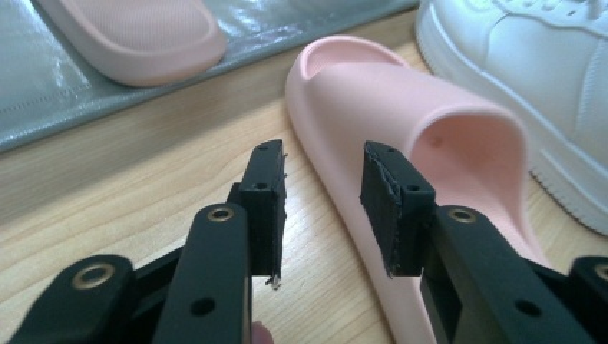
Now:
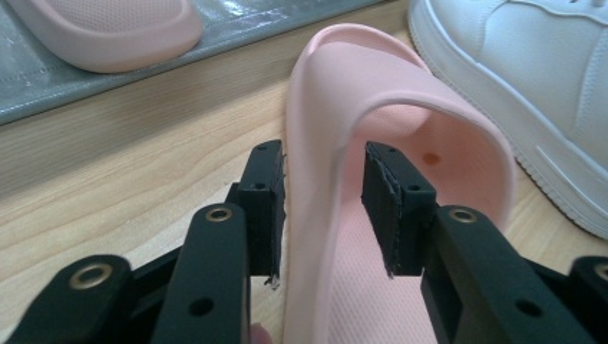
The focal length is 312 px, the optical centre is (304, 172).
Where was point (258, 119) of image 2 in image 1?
[278, 127]
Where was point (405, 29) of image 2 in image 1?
[412, 40]
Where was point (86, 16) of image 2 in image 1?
[128, 37]
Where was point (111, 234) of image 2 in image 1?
[151, 229]
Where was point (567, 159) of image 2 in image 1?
[569, 161]
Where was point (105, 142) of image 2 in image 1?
[143, 148]
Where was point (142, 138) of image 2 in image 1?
[175, 144]
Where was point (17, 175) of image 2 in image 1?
[70, 178]
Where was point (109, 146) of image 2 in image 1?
[147, 152]
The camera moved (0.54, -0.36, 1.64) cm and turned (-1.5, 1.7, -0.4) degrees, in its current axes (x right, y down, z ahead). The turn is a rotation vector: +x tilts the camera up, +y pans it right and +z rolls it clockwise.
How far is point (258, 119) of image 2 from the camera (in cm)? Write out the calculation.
Same point in image 1: (278, 127)
Lens distortion: small
Without the rotation = (278, 127) rotated by (1.5, -1.7, 0.4) degrees = (269, 118)
Parallax in x = 269 - 258 = 11 px
Pixels from centre = 269 - 304 = -35 px
Depth = (focal length * move right - pixels from centre * move ahead) / parallax = (312 * 0.54 - (-35) * 1.64) / 11 = (168.48 - (-57.4)) / 11 = 225.88 / 11 = 20.5 cm
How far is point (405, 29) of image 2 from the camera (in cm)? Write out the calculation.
Same point in image 1: (412, 40)
Lens distortion: small
Without the rotation = (412, 40) rotated by (1.5, -1.7, 0.4) degrees = (404, 32)
Parallax in y = 32 - 29 = 3 px, too small to triangulate
Depth ≈ 29.8 cm
